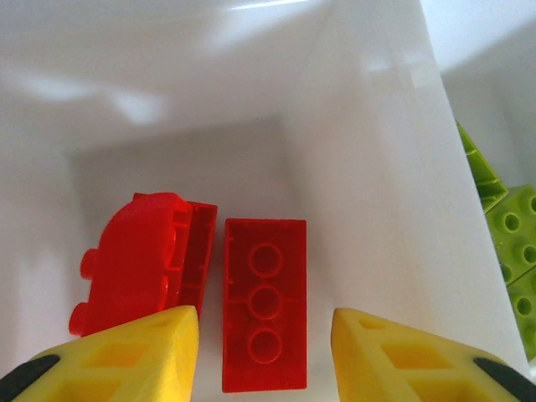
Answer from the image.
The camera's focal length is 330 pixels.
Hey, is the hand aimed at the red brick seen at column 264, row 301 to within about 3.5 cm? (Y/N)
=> Y
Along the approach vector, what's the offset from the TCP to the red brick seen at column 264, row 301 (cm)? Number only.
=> 2.5
